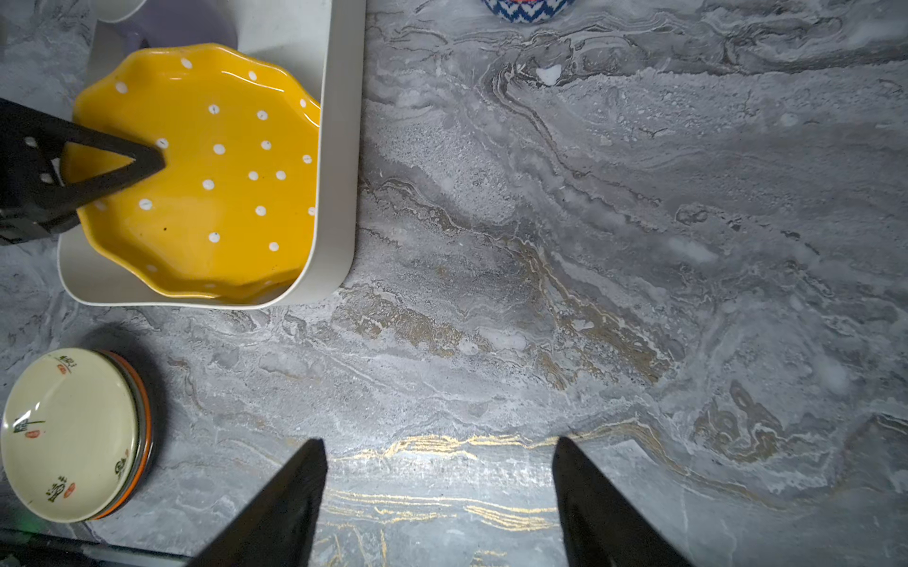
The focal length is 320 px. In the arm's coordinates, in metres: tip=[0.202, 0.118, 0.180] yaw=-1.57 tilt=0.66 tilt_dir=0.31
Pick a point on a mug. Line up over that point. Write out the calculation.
Mug: pixel (149, 22)
Going straight down, the gripper lands at: (484, 375)
Offset right in the picture ≈ -0.272 m
Offset up in the picture ≈ 0.283 m
Picture right, in the arm's axes = (cos(yaw), sin(yaw)) = (cos(-1.57), sin(-1.57)) = (0.001, -1.000)
Picture up, in the arm's axes = (-sin(yaw), cos(yaw)) = (1.000, 0.001)
Move = offset right × picture right + offset up × picture up = -0.272 × (0.001, -1.000) + 0.283 × (1.000, 0.001) = (0.283, 0.272) m
Goal = tip + move = (0.202, 0.118) + (0.283, 0.272) = (0.485, 0.390) m
Length of the move = √(0.283² + 0.272²) = 0.393 m
Lined up already (within 0.02 m)? 0.393 ≥ 0.02, so no
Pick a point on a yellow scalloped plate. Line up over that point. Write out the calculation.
Yellow scalloped plate: pixel (209, 229)
Going straight down, the gripper lands at: (484, 375)
Offset right in the picture ≈ -0.214 m
Offset up in the picture ≈ 0.112 m
Picture right, in the arm's axes = (cos(yaw), sin(yaw)) = (cos(-1.57), sin(-1.57)) = (0.001, -1.000)
Picture up, in the arm's axes = (-sin(yaw), cos(yaw)) = (1.000, 0.001)
Move = offset right × picture right + offset up × picture up = -0.214 × (0.001, -1.000) + 0.112 × (1.000, 0.001) = (0.112, 0.214) m
Goal = tip + move = (0.202, 0.118) + (0.112, 0.214) = (0.314, 0.332) m
Length of the move = √(0.112² + 0.214²) = 0.242 m
Lined up already (within 0.02 m)? 0.242 ≥ 0.02, so no
